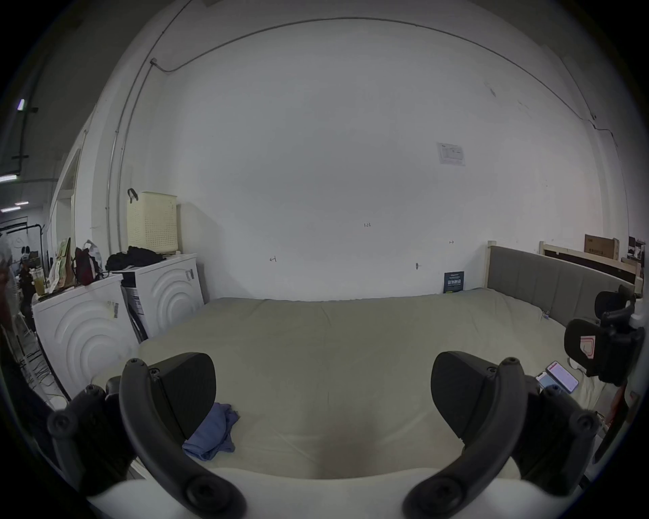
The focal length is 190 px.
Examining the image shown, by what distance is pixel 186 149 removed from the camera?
1236 millimetres

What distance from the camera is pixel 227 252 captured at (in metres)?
1.343

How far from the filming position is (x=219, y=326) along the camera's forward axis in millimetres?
856

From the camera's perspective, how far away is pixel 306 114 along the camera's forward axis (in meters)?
1.118

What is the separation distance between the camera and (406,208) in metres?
1.166

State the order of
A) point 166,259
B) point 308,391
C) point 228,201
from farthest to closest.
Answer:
point 228,201 > point 166,259 > point 308,391

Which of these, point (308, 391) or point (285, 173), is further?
point (285, 173)

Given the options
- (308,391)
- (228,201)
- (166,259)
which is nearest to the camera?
(308,391)

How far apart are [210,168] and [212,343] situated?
1.302m

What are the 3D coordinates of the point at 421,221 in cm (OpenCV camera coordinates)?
(64.5, -26.2, 116.9)

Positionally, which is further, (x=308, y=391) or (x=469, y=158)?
(x=469, y=158)

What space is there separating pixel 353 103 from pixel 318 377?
160.4 cm

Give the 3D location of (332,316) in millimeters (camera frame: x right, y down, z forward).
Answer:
(40, 294, 969)

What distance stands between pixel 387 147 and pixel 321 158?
455 millimetres

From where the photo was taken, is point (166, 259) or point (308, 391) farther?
point (166, 259)

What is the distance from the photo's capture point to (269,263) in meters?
1.320

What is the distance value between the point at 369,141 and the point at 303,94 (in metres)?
0.642

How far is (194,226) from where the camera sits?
134.0 cm

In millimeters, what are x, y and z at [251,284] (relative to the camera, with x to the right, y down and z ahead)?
(-542, 183, 1360)

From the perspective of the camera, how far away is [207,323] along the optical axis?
88.5 centimetres

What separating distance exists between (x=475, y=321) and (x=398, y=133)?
1244 mm

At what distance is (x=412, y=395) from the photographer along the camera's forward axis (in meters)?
0.416

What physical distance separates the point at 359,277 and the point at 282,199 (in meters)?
0.741
